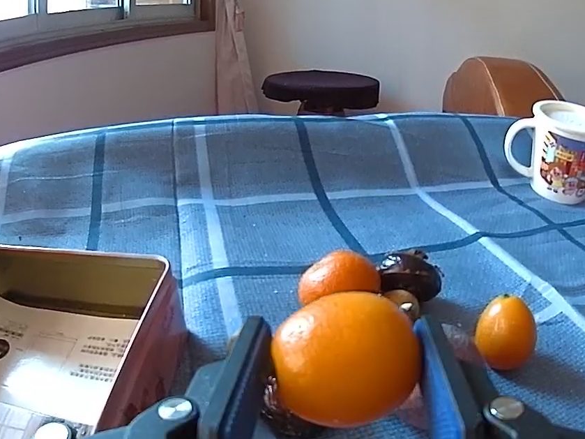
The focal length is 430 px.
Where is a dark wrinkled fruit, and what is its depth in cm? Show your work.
Location: (410, 276)
Edge pixels: (380, 276), (441, 276)
Apparent size = 441 - 380 = 61 px
Physical size ≈ 3.8 cm
Depth = focal length · physical size / apparent size = 430 · 3.8 / 61 = 26.8 cm
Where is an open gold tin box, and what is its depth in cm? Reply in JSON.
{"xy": [4, 258], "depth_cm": 21.2}
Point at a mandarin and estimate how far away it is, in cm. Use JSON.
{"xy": [339, 276], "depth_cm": 23.5}
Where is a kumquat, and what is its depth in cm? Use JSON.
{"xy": [503, 332], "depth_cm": 20.8}
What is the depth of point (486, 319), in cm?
21.6
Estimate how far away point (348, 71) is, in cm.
243.2
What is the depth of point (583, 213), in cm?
41.8
